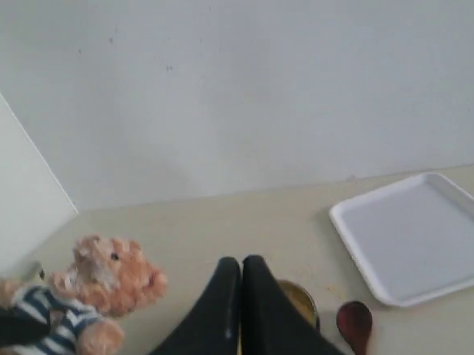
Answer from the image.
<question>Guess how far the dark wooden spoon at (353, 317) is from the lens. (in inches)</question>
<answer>19.0 in</answer>
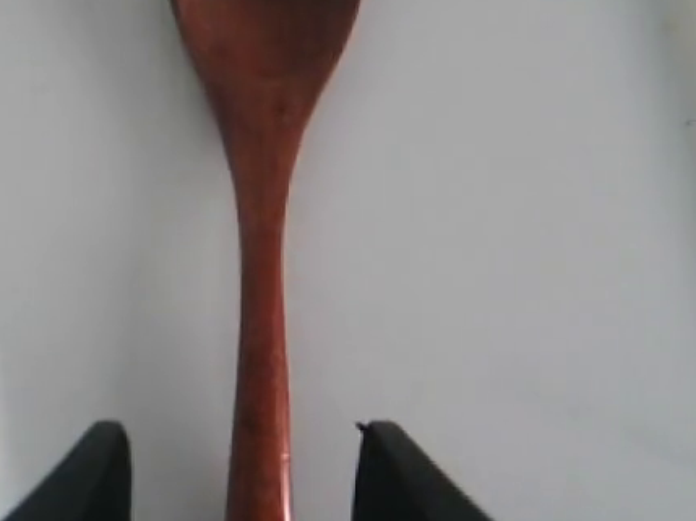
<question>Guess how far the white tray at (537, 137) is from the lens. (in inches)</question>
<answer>6.7 in</answer>
